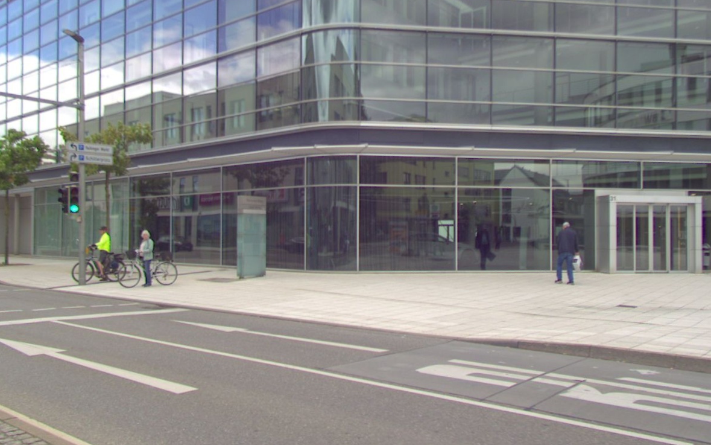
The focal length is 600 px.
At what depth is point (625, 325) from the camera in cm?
1087

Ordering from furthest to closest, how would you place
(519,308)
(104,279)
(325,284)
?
1. (104,279)
2. (325,284)
3. (519,308)

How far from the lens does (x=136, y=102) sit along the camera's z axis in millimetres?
29528

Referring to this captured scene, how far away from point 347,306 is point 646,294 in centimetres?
862

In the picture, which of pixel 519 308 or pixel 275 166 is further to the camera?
pixel 275 166

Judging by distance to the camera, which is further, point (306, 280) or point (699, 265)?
point (699, 265)

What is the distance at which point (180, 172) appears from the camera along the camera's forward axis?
86.4 ft

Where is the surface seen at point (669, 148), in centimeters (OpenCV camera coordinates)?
(1184, -270, 2340)

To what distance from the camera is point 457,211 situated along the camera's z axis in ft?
71.7

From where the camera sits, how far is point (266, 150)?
2306cm

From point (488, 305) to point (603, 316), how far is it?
261 centimetres

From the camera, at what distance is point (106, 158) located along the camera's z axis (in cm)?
1945

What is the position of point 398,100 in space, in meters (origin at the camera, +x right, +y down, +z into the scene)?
(1.51, -4.16, 21.25)

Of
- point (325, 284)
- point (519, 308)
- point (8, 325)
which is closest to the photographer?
point (8, 325)

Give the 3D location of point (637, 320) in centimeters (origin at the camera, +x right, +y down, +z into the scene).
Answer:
(528, 180, 1160)

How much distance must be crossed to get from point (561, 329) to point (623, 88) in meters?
52.2

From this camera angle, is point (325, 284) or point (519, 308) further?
point (325, 284)

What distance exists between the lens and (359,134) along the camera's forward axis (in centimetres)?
2124

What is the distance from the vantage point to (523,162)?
77.9 ft

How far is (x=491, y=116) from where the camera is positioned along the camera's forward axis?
21.7 meters

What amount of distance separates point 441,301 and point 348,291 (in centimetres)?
284

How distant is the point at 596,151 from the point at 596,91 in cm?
4292

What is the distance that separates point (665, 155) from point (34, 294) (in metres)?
21.2
